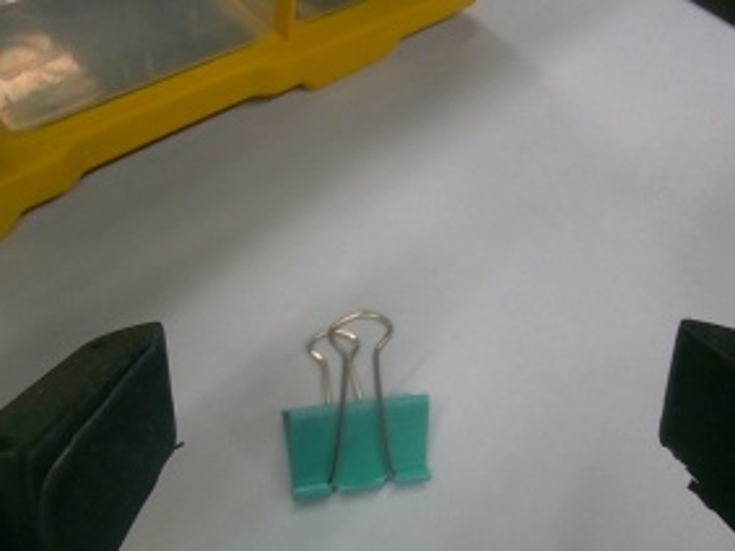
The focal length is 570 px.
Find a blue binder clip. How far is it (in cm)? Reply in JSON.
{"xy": [354, 440], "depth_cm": 16.4}
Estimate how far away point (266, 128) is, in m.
0.239
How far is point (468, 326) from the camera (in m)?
0.208
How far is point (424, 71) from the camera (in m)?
0.281
